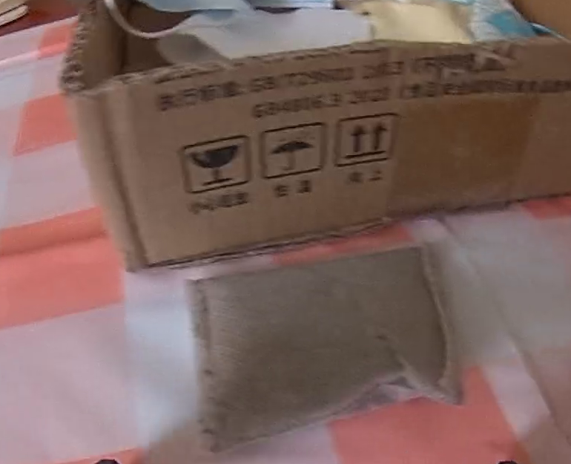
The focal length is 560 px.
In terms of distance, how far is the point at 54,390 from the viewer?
16.3cm

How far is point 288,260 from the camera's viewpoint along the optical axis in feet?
0.651

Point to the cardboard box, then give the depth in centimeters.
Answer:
(390, 163), 18.6 centimeters

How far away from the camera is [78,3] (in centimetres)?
86.1

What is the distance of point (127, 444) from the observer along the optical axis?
0.151m

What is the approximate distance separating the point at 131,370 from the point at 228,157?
7.4 centimetres

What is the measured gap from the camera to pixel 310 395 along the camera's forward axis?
152 mm

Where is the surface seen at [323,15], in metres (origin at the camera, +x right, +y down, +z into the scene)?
(0.020, -0.123, 0.297)

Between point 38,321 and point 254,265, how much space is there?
8.1 centimetres

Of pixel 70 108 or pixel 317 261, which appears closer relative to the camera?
pixel 70 108

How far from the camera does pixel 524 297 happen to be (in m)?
0.187

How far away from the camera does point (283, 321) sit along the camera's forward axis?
0.541ft

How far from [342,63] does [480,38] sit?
0.468 feet

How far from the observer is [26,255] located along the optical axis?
20.6cm

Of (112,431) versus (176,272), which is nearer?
(112,431)

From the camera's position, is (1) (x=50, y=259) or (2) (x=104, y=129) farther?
(1) (x=50, y=259)

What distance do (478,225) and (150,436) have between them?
0.146 metres

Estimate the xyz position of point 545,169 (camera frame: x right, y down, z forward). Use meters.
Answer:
(0.104, -0.028, 0.206)
